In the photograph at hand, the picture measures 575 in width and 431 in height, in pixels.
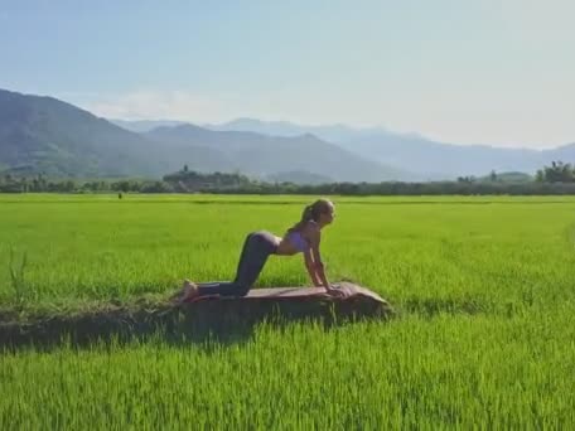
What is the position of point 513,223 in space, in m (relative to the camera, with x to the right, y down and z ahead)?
(6.48, 0.24, 19.56)

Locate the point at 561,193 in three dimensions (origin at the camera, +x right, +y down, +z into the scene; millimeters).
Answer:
(21964, -1766, 54637)

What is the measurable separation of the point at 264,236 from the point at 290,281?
76.5 inches

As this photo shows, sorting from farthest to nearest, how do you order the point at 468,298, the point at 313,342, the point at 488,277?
the point at 488,277
the point at 468,298
the point at 313,342

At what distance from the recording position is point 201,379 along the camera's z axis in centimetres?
408

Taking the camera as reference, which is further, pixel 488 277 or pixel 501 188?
pixel 501 188

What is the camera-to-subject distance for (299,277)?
7991 mm

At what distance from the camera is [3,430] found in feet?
11.1

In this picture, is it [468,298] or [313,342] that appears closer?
[313,342]

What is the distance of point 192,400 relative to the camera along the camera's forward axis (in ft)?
12.2

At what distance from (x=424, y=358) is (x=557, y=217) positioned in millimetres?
19899

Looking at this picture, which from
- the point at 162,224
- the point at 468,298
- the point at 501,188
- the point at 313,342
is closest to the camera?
the point at 313,342

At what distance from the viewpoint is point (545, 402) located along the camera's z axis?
11.6ft

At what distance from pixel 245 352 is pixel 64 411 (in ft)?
4.74

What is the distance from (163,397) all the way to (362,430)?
1154mm

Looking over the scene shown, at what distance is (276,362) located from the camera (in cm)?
449

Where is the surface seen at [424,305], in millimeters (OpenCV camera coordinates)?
(1351, 891, 6761)

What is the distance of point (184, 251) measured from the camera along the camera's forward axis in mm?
10664

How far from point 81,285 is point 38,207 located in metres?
21.9

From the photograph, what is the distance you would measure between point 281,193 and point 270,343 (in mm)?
55858

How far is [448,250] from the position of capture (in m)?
11.8

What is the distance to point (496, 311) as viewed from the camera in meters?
6.57

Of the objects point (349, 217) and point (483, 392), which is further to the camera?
point (349, 217)
